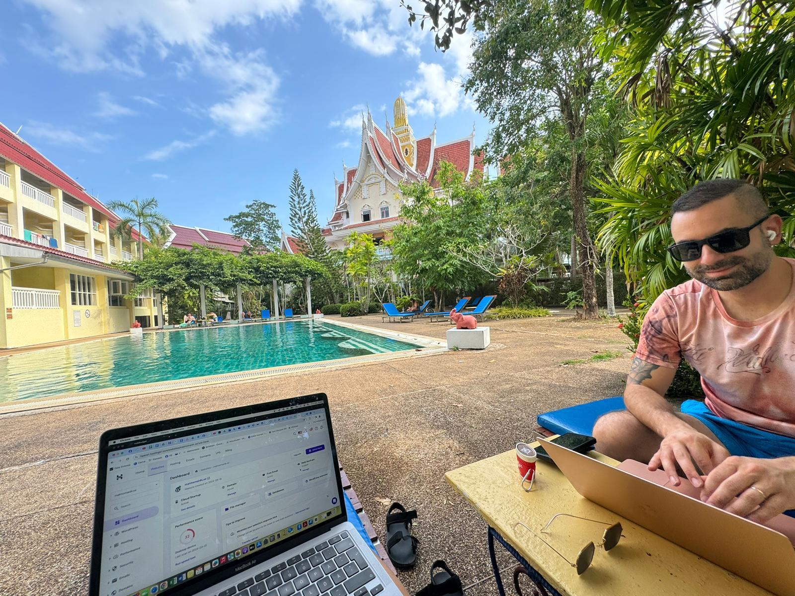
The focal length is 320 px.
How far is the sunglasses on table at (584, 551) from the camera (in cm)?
67.3
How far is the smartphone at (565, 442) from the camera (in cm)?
100.6
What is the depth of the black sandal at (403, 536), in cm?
135.6
